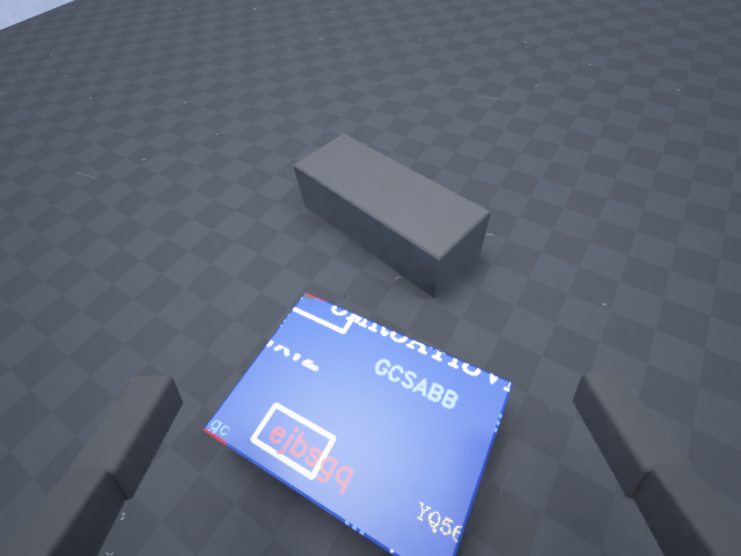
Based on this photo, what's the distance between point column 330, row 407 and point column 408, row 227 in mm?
76

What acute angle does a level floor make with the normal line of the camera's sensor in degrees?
54

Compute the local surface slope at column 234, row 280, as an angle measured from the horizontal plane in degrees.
0

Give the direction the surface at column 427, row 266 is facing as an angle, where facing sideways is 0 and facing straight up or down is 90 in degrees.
0

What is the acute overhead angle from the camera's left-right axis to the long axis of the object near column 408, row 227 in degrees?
44

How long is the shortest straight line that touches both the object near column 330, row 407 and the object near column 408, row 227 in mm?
31

